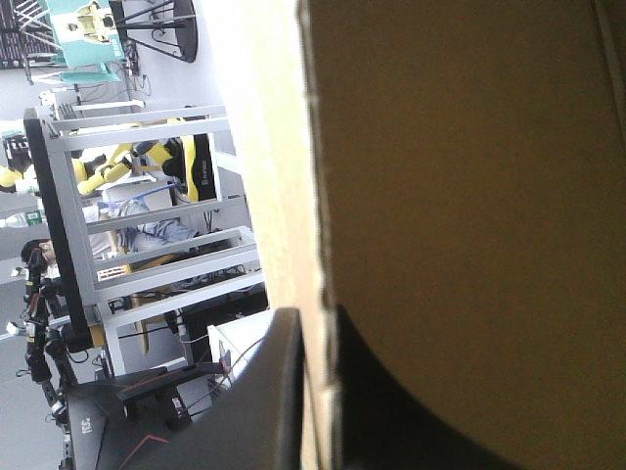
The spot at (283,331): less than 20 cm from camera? Yes.
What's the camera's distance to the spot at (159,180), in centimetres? 354.3 cm.
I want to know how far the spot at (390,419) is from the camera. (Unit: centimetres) 7.0 cm.
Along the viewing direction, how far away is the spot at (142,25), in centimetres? 308.3 cm.
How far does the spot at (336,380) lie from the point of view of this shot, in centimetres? 8.2 cm.
